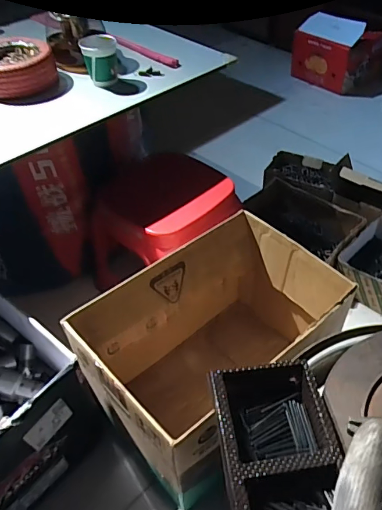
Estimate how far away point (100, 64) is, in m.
0.76
